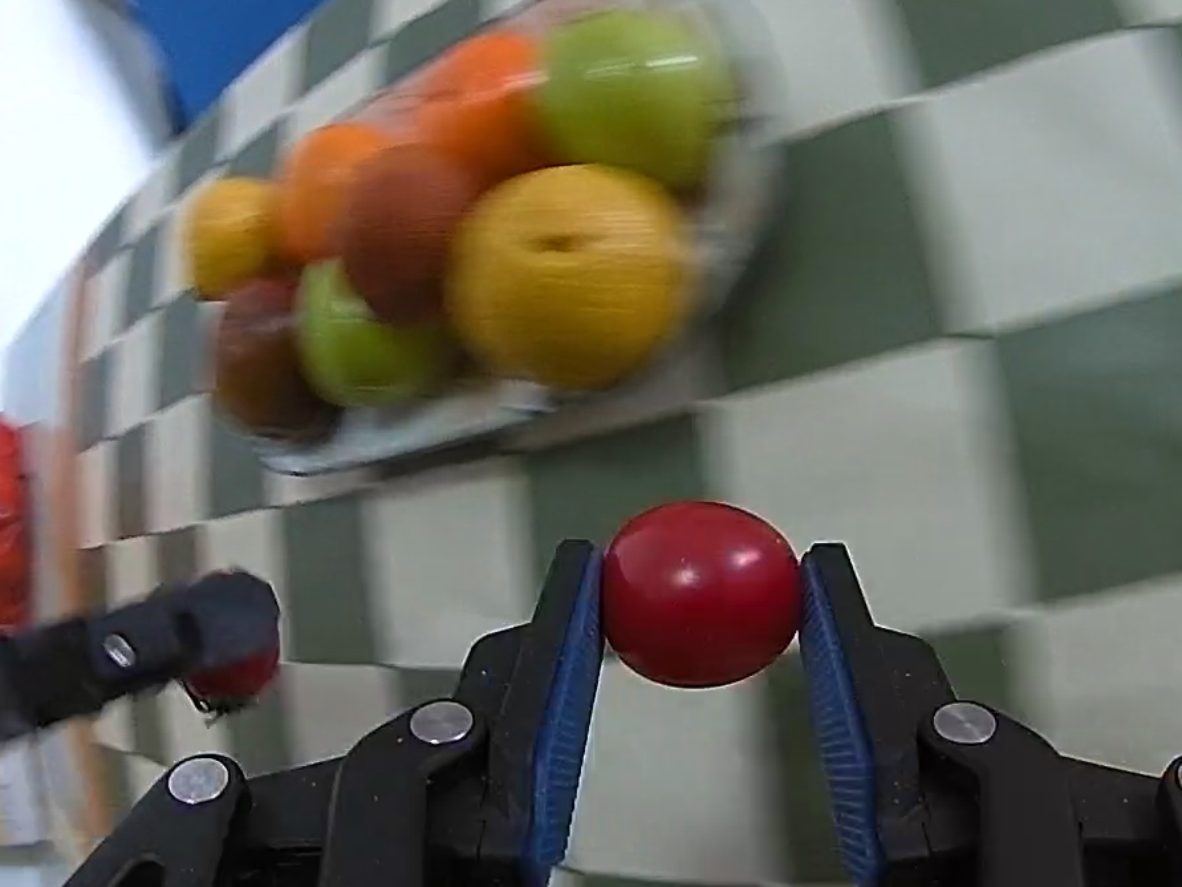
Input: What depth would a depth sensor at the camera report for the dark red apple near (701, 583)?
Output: 0.111 meters
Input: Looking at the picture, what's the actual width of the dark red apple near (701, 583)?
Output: 0.029 meters
